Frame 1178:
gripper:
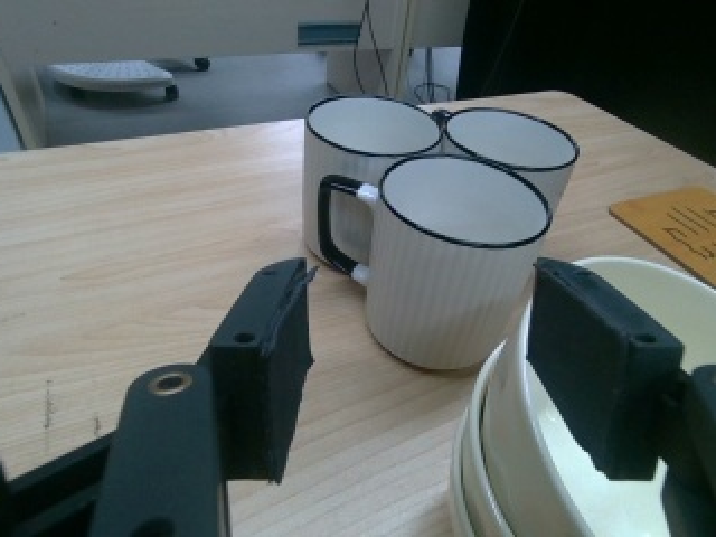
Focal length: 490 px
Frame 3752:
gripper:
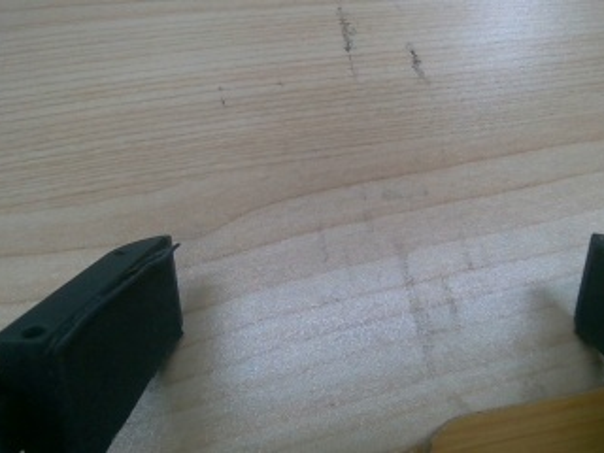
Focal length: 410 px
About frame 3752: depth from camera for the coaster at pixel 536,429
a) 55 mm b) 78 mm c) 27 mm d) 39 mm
b

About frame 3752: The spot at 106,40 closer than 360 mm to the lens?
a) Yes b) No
a

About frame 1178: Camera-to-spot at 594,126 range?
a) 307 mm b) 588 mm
b

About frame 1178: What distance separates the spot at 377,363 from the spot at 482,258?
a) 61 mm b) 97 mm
b

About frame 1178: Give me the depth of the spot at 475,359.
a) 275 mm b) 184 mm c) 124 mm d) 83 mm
a

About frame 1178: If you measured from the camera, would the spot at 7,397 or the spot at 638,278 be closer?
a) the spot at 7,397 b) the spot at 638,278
b

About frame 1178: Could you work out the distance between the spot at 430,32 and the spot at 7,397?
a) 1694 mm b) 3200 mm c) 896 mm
a

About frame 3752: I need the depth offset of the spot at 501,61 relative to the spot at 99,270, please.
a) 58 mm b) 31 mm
a

